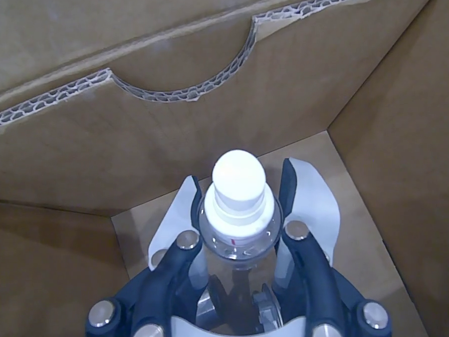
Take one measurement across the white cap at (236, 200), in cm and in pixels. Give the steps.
Actual size ≈ 3.4 cm
Edges: (221, 156), (251, 240)
Size in the image = √((251 - 221)² + (240 - 156)²) = 89 px
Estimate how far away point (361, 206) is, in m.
0.218
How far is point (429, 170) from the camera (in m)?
0.147
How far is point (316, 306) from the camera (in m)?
0.065
